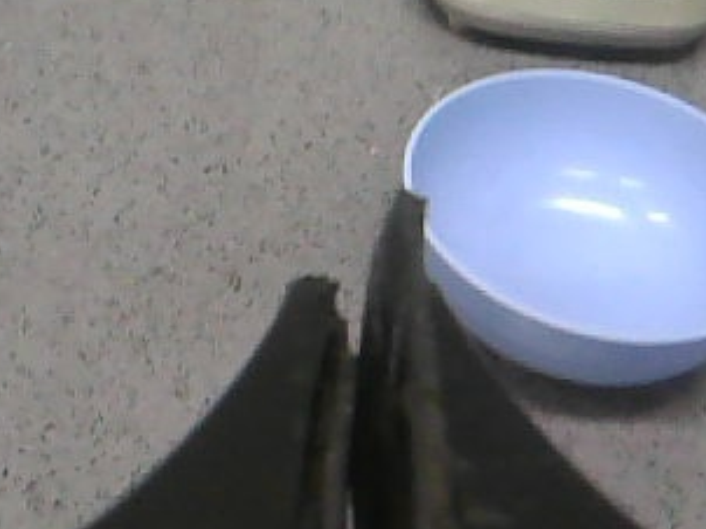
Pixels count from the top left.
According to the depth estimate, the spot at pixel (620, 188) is 443mm from the camera.
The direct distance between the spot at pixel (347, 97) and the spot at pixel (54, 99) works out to 125mm.
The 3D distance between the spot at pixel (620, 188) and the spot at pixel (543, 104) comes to 45mm.
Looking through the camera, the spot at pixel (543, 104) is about 437mm away.
